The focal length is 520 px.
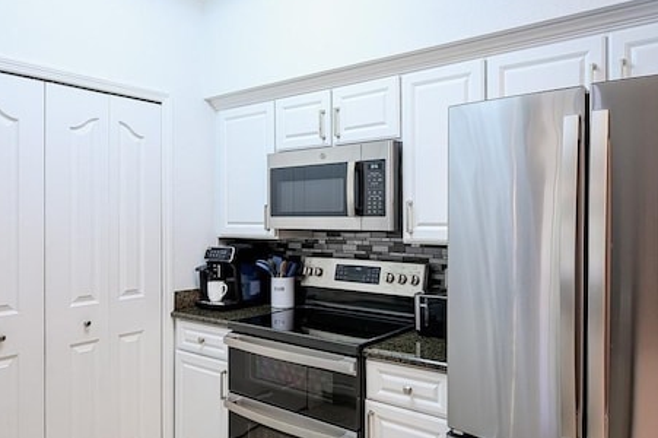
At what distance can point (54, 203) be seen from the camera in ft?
7.76

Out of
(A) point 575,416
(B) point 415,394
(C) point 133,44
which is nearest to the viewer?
(A) point 575,416

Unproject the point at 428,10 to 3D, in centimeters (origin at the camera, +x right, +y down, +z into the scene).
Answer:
(41, -86, 215)

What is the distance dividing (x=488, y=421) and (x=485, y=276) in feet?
1.44

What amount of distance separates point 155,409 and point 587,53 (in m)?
2.62

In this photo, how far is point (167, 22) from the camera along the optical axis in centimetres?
284

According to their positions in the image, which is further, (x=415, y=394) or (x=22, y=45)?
(x=22, y=45)

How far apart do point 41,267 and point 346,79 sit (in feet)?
5.40

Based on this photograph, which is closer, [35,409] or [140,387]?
[35,409]

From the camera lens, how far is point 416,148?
222 centimetres

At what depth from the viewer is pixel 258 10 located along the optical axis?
2.76 meters

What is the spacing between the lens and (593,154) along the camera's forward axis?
1.37 meters

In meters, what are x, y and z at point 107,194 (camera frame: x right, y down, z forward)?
(-1.11, -0.12, 2.57)

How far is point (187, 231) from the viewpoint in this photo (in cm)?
293

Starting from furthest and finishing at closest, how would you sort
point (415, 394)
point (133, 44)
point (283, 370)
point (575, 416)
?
point (133, 44) > point (283, 370) > point (415, 394) > point (575, 416)

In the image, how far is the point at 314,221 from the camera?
8.24 feet

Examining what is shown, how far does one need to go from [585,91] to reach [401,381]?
1155 millimetres

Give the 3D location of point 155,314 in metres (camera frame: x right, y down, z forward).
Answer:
(-0.94, 0.52, 2.78)

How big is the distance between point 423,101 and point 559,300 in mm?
1090

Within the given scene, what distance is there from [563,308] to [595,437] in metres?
0.33

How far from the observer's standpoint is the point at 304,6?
2573 mm

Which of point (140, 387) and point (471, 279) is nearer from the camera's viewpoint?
point (471, 279)

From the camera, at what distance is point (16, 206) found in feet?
7.33
